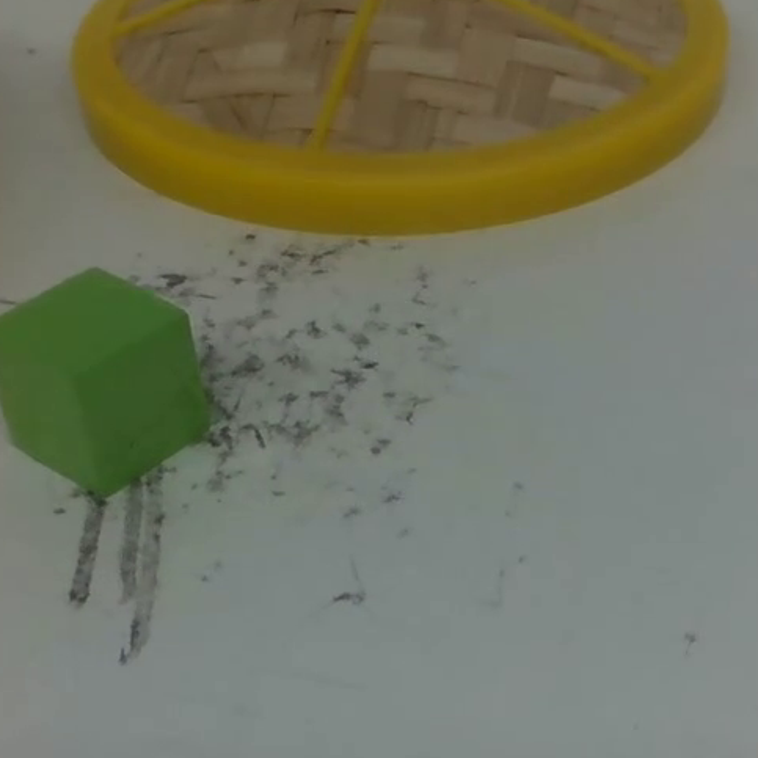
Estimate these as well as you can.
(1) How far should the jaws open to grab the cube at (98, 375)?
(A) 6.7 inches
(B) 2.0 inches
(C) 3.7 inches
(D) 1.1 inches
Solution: B
